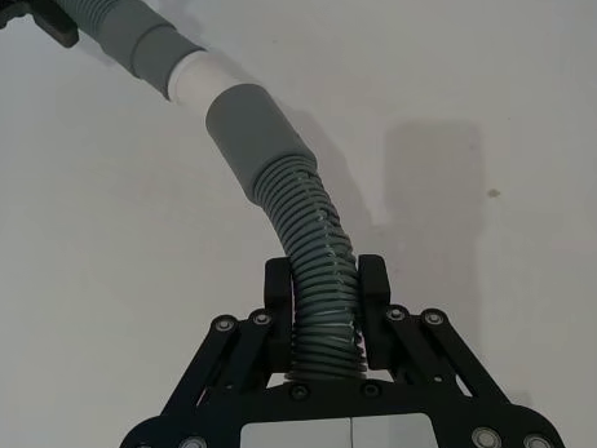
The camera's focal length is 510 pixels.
Of the point at <348, 266> and the point at <51, 293>, the one in front from the camera's view is the point at <348, 266>.
Depth comparison of the point at <389, 234> and the point at <301, 394>: the farther is the point at <389, 234>.
When the point at <39, 140> and the point at <571, 137> are compared by camera distance, the farther is the point at <39, 140>.
From the point at <571, 137> to the point at <39, 140> it is 292 millimeters.
